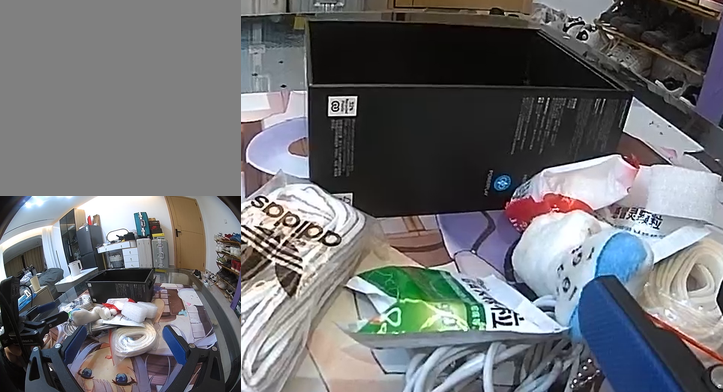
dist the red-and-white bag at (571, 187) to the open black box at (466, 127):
5.8cm.
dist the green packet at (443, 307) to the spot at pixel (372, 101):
10.2cm.
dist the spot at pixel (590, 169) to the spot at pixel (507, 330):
10.5cm.
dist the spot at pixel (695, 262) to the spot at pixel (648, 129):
21.3cm.
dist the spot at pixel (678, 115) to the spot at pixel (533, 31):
22.0cm.
